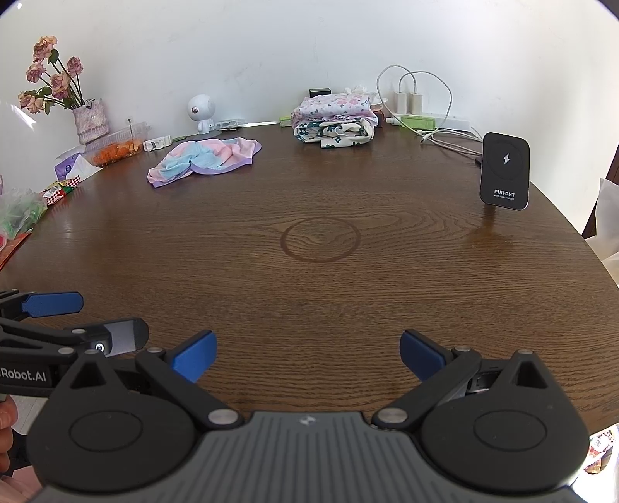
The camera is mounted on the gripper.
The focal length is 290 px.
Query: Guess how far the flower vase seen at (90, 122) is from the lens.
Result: 27.7 in
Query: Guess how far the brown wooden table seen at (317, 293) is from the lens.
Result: 8.7 in
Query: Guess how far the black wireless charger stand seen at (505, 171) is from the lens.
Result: 10.2 in
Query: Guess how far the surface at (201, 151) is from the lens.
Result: 20.3 in
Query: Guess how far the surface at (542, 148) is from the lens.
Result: 24.2 in
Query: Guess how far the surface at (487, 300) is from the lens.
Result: 7.7 in
